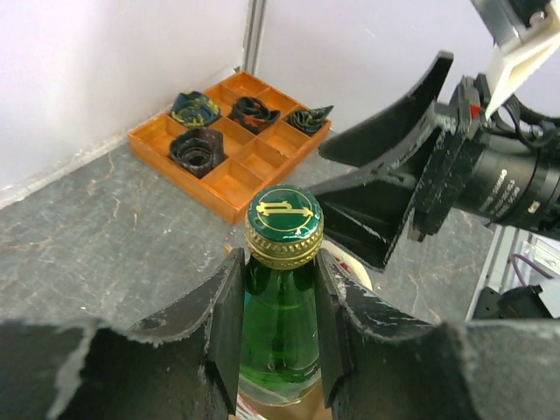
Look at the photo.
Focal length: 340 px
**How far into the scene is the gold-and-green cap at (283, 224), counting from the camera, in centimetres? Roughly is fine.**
11 centimetres

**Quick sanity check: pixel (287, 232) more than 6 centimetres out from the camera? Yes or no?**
yes

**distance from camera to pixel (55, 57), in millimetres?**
480 millimetres

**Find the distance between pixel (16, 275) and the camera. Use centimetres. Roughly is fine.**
48 centimetres

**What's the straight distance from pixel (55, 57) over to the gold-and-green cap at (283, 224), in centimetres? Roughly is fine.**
54 centimetres

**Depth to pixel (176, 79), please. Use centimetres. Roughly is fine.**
71 centimetres

